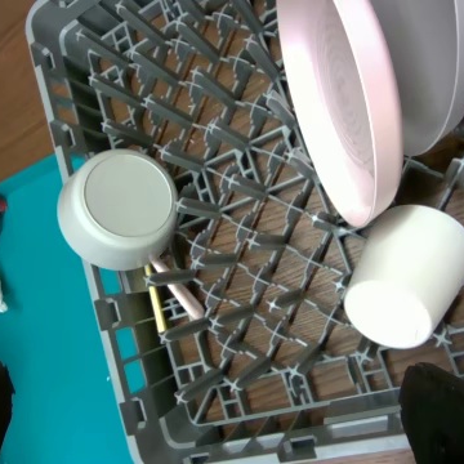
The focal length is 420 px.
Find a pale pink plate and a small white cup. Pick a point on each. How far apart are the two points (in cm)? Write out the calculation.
Pale pink plate: at (333, 44), depth: about 30.2 cm
Small white cup: at (416, 263), depth: about 27.0 cm
Offset in the image plane: about 16.3 cm
Depth offset = 30.2 - 27.0 = 3.2 cm
Total distance = sqrt(offset in the image plane^2 + depth offset^2) = sqrt(16.3^2 + 3.2^2) = 16.6 cm
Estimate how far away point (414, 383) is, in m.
0.090
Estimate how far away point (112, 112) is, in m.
0.511
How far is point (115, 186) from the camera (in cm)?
38.0
